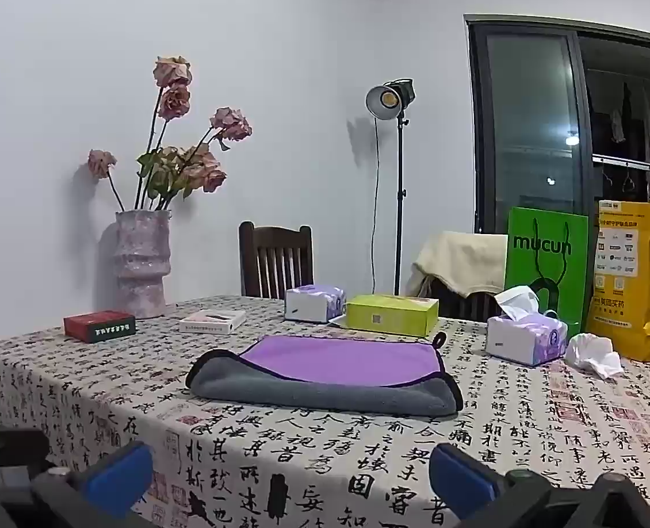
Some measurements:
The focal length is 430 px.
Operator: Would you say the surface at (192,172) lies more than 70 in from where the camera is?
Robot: no
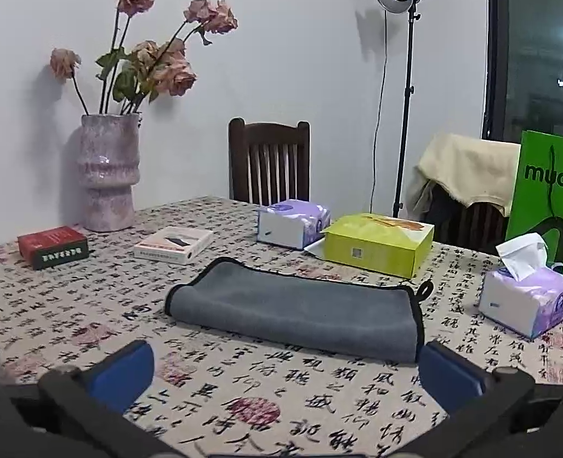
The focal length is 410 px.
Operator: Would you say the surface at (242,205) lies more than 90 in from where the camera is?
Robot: no
